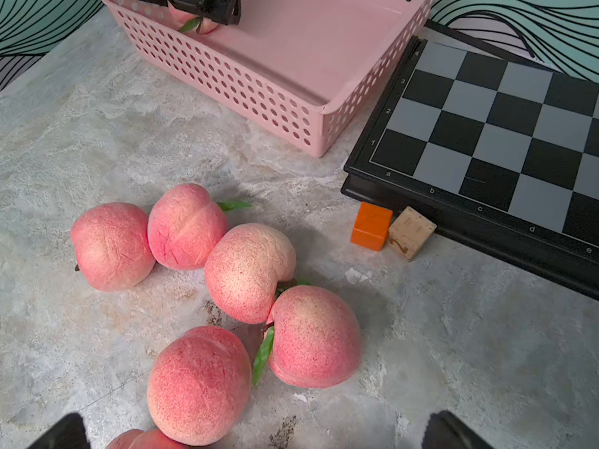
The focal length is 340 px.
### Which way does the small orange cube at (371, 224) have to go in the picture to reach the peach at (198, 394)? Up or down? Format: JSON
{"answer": "down"}

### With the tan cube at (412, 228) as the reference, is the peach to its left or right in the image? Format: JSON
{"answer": "left"}

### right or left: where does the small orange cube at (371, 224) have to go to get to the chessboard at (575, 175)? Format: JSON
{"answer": "right"}

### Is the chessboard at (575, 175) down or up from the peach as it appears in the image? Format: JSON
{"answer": "up"}

